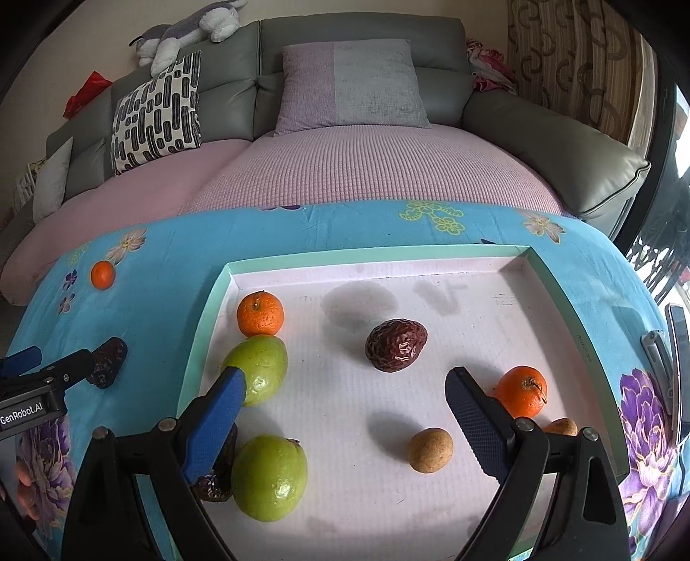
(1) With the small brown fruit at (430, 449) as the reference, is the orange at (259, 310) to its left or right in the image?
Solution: left
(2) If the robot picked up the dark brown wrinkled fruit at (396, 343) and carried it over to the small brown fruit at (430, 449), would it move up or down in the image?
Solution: down
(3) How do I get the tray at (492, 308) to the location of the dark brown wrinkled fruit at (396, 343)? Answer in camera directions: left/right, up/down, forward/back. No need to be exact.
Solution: left: 4 inches, then down: 1 inch, then back: 2 inches
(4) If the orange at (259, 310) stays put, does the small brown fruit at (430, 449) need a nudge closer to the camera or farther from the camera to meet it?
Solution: farther
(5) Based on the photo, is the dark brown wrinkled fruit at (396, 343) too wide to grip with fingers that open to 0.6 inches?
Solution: yes
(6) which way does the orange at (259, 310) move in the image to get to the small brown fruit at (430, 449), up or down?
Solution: down
